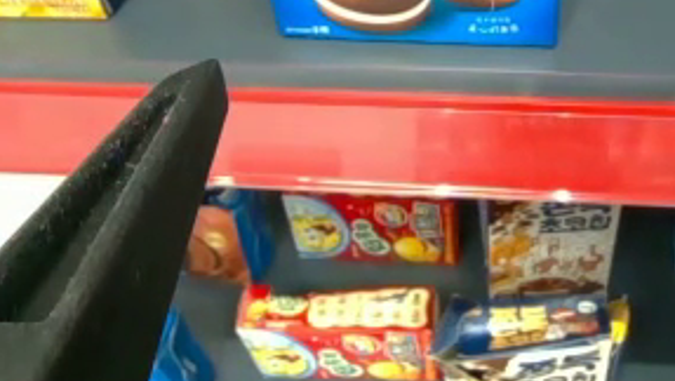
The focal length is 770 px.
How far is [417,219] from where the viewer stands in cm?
64.4

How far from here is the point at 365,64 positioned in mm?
263

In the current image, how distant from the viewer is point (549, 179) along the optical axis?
0.846 feet

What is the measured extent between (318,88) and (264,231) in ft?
1.403

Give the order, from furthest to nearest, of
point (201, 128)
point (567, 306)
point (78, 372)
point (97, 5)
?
point (567, 306)
point (97, 5)
point (201, 128)
point (78, 372)

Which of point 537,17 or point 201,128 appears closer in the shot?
point 201,128

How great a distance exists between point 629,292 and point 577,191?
0.417 meters

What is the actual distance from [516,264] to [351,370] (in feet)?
0.498

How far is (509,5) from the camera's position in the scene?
0.800 ft

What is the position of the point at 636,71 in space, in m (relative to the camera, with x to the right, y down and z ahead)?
(0.104, -0.041, 0.254)

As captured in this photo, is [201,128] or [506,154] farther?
[506,154]

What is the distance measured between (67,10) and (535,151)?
0.598 feet

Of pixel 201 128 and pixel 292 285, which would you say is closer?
pixel 201 128

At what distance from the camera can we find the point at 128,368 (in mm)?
96

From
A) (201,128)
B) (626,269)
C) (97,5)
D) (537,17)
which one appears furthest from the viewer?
(626,269)

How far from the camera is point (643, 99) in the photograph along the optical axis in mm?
238

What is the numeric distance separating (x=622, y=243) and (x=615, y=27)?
433 millimetres

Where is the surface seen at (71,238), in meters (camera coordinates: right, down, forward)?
(-0.030, 0.005, 0.096)

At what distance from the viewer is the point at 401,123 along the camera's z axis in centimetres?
25.2

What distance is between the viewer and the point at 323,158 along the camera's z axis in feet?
0.887

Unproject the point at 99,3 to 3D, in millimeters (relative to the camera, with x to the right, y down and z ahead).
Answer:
(-87, -70, 298)

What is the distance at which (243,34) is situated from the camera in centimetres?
28.3
